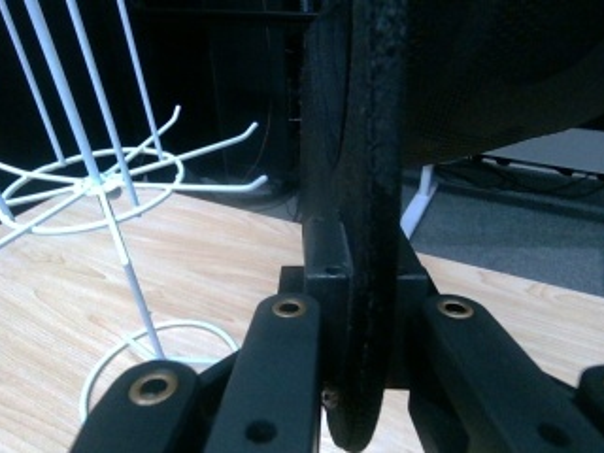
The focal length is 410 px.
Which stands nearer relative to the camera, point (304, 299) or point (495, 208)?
point (304, 299)

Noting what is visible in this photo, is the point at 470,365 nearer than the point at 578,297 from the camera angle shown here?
Yes

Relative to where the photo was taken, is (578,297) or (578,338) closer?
(578,338)

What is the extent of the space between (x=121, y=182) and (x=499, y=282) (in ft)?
1.329

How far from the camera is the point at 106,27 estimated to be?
1.201 metres

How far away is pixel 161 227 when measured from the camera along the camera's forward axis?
57.4 cm

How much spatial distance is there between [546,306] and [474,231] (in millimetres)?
1272

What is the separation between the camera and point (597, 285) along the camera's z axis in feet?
4.397

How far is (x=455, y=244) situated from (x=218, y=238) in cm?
122.5

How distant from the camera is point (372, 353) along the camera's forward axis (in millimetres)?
70

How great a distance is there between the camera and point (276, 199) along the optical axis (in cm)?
178.5

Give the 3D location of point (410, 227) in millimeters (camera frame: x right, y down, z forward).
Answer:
(426, 4, 1604)

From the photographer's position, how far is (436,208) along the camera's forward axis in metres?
1.774

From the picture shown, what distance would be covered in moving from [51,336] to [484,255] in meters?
1.418

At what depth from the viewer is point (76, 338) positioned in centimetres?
40.8

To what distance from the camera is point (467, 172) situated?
204.6 cm

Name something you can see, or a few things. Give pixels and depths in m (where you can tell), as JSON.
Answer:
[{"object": "rack", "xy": [85, 178]}, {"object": "brim", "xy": [370, 170], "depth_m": 0.059}]

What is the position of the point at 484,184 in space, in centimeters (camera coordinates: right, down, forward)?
(87.1, -20.3, 194.5)
